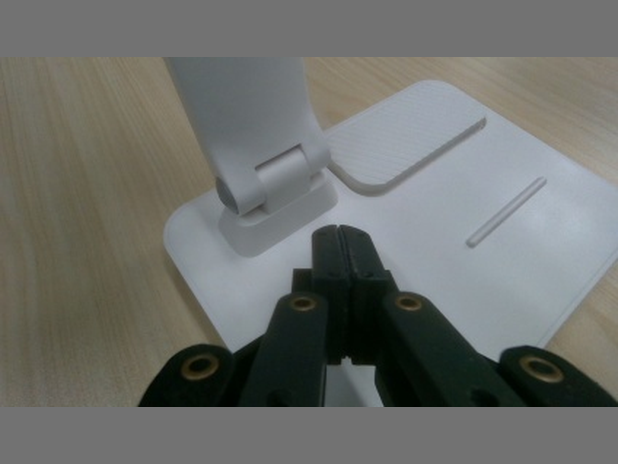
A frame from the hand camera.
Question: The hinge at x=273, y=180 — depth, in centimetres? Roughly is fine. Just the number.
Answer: 10

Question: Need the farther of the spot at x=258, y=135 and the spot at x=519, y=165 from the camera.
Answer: spot at x=519, y=165

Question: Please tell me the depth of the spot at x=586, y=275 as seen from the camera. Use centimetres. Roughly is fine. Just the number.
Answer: 12

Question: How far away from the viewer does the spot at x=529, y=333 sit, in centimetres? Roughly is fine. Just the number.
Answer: 10

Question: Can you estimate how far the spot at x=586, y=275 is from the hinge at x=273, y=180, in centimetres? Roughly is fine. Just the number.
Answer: 12

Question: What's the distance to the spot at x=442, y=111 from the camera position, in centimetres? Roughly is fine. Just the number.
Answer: 16

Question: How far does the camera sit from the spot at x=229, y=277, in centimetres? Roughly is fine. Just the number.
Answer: 11

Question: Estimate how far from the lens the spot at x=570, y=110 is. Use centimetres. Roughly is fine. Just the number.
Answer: 20

